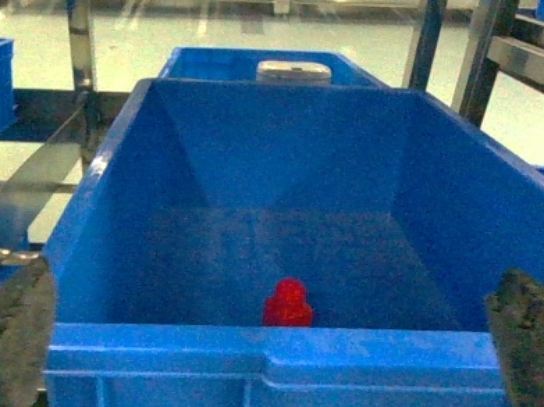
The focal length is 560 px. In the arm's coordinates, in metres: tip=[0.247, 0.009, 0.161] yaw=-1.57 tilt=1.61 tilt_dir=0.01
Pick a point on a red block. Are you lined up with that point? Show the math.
Red block: pixel (290, 302)
Going straight down, the gripper lands: below the picture
Gap right in the picture: about 0.050 m
Gap up in the picture: about 0.278 m
Picture right, in the arm's axes = (cos(yaw), sin(yaw)) = (cos(-1.57), sin(-1.57)) = (0.001, -1.000)
Picture up, in the arm's axes = (-sin(yaw), cos(yaw)) = (1.000, 0.001)
Move = gap right * picture right + gap up * picture up = 0.050 * (0.001, -1.000) + 0.278 * (1.000, 0.001) = (0.278, -0.050) m
Target = tip + move = (0.247, 0.009) + (0.278, -0.050) = (0.525, -0.041) m
Length of the move = sqrt(0.278^2 + (-0.050)^2) = 0.282 m
Lined up (within 0.02 m)? 0.282 >= 0.02, so no
